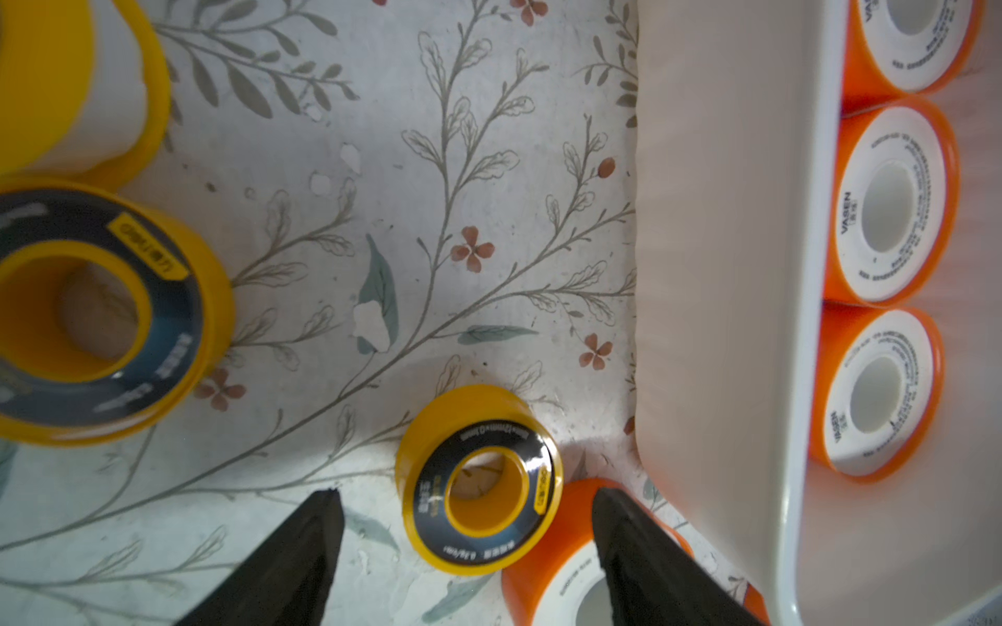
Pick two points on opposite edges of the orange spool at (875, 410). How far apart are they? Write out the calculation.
Physical span ≈ 7.3 cm
Edge pixels: (869, 482), (885, 310)
Span in pixels = √((885 − 869)² + (482 − 310)²) = 173 px
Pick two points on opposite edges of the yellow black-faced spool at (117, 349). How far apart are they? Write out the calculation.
Physical span ≈ 5.2 cm
Edge pixels: (117, 197), (117, 438)
Span in pixels = 438 − 197 = 241 px
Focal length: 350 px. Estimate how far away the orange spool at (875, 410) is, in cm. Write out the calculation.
Depth = focal length × physical span / span in pixels = 350 × 7.3 / 173 = 14.8 cm
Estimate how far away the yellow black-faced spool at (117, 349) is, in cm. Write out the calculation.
Depth = focal length × physical span / span in pixels = 350 × 5.2 / 241 = 7.6 cm
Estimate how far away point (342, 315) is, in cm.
11.1
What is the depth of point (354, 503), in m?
0.119
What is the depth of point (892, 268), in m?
0.135
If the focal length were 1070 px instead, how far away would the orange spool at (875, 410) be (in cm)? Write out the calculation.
Depth = focal length × physical span / span in pixels = 1070 × 7.3 / 173 = 45.2 cm
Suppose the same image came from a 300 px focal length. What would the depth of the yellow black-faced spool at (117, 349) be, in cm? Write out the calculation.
Depth = focal length × physical span / span in pixels = 300 × 5.2 / 241 = 6.5 cm
